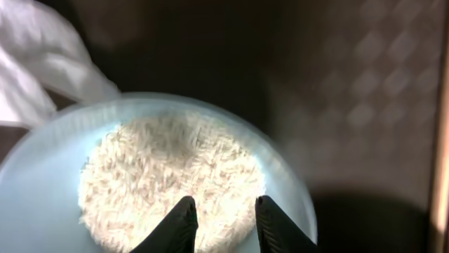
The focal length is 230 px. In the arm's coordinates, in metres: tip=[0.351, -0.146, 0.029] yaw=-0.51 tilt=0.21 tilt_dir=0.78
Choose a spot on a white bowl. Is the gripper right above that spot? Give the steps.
White bowl: at (42, 147)
Going straight down, the gripper lands at: (221, 177)
Offset right in the image ≈ -0.078 m
Offset up in the image ≈ 0.023 m
Image right, in the arm's axes = (cos(yaw), sin(yaw)) = (cos(-0.51), sin(-0.51)) = (0.873, -0.488)
Image up, in the arm's axes = (-sin(yaw), cos(yaw)) = (0.488, 0.873)
Move = offset right × image right + offset up × image up = -0.078 × (0.873, -0.488) + 0.023 × (0.488, 0.873) = (-0.057, 0.058) m
New position = tip + move = (0.351, -0.146) + (-0.057, 0.058) = (0.294, -0.088) m
Length of the move = √((-0.057)² + 0.058²) = 0.081 m
Lined up (within 0.02 m)? 0.081 ≥ 0.02, so no
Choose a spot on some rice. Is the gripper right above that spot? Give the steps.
Rice: at (168, 169)
Going straight down, the gripper lands at: (221, 177)
Offset right in the image ≈ -0.027 m
Offset up in the image ≈ 0.005 m
Image right, in the arm's axes = (cos(yaw), sin(yaw)) = (cos(-0.51), sin(-0.51)) = (0.873, -0.488)
Image up, in the arm's axes = (-sin(yaw), cos(yaw)) = (0.488, 0.873)
Move = offset right × image right + offset up × image up = -0.027 × (0.873, -0.488) + 0.005 × (0.488, 0.873) = (-0.021, 0.018) m
New position = tip + move = (0.351, -0.146) + (-0.021, 0.018) = (0.330, -0.128) m
Length of the move = √((-0.021)² + 0.018²) = 0.028 m
Lined up (within 0.02 m)? 0.028 ≥ 0.02, so no
